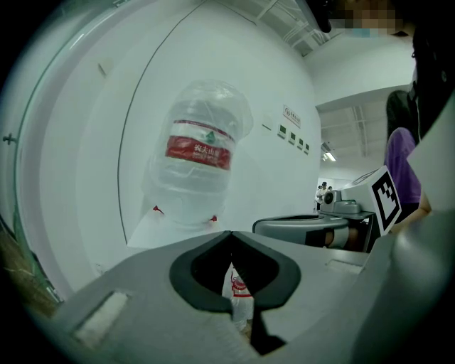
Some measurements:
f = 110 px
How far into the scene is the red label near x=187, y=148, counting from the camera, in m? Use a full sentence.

The camera is separated from the red label near x=187, y=148 by 0.232 m.

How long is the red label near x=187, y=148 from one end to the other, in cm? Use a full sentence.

Along its longest axis, the red label near x=187, y=148 measures 16.7 cm.

